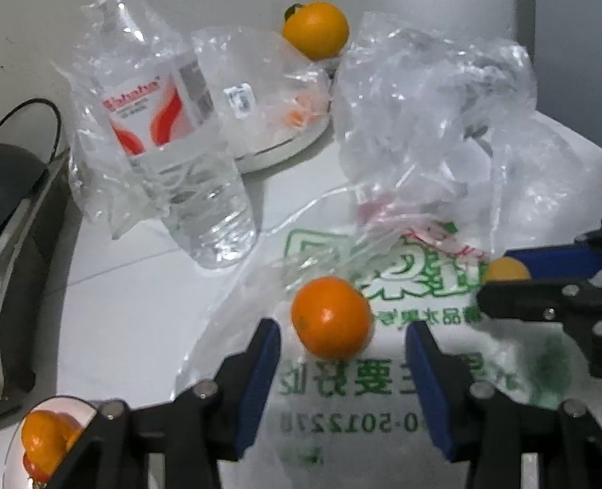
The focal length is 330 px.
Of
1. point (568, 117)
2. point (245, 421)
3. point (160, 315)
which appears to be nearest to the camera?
point (245, 421)

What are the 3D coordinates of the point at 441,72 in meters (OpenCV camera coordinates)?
(0.084, -0.108, 0.167)

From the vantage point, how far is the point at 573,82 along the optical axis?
338mm

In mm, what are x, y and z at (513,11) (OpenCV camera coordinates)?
(497, -583, 511)

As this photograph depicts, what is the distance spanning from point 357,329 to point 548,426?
0.346 feet

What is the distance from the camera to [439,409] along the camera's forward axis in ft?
0.23

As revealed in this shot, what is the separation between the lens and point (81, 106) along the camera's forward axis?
240 millimetres

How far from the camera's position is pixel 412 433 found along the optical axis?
0.14 meters

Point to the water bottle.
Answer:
(168,118)

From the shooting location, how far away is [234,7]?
1.331ft

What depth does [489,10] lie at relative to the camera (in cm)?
50.2

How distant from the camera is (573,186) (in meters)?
0.17

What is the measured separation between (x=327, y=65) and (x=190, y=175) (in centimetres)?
31.5

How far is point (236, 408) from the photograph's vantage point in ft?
0.24

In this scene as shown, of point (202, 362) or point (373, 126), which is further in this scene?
point (373, 126)

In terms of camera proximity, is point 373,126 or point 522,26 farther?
point 522,26

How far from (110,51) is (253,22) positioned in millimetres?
382

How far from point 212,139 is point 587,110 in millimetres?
558
